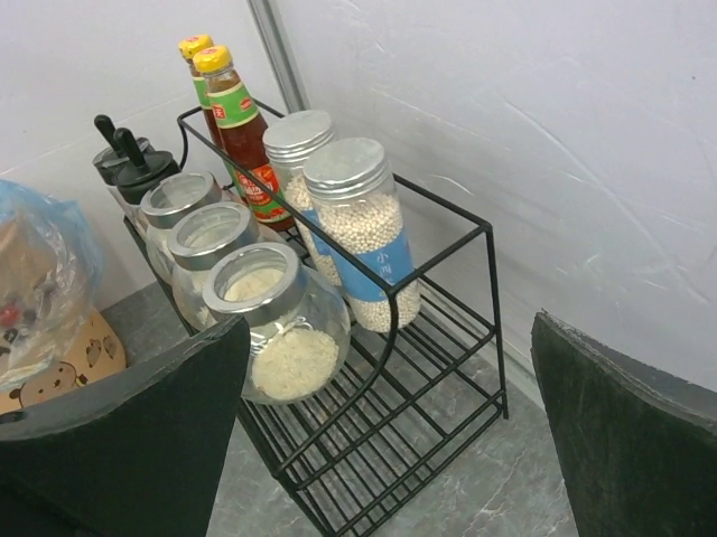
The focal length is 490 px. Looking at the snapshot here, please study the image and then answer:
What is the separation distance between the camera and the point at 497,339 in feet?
1.25

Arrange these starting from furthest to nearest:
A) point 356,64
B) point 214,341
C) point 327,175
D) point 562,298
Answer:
point 356,64 → point 562,298 → point 327,175 → point 214,341

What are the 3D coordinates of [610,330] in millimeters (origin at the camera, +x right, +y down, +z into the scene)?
(214, 53, 395)

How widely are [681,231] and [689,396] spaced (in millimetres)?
252

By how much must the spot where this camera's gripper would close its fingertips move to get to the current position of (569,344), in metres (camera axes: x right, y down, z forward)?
(0.042, 0.001, -0.035)

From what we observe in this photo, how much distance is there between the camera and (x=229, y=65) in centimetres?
43.9

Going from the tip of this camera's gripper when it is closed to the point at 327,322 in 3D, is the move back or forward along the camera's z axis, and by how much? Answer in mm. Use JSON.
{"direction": "forward", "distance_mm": 197}

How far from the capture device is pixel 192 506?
0.365 feet

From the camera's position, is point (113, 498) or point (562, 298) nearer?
point (113, 498)

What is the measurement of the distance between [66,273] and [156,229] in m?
0.12

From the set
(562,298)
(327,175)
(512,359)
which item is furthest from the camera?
(512,359)

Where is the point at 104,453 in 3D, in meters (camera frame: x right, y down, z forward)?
(-0.040, 0.029, 0.079)

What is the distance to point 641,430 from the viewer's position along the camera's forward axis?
80mm

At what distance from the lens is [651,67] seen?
0.816 feet

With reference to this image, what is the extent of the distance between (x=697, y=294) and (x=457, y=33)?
0.844 feet

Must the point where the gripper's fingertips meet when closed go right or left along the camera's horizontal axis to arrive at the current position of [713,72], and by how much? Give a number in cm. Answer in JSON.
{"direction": "right", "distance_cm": 16.4}

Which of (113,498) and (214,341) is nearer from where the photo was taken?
(113,498)

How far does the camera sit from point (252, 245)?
1.150 feet

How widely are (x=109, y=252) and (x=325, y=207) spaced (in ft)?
1.76

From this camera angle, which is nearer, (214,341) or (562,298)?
(214,341)

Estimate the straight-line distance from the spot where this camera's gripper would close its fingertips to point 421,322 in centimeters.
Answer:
42.8

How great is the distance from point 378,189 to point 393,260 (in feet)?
0.19

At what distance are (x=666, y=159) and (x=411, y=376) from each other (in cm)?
33.6

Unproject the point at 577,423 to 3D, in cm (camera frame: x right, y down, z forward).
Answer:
(5.2, 3.6, 11.0)

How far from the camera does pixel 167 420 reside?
0.10 m

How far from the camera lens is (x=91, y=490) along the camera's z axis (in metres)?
0.08

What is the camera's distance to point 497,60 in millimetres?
348
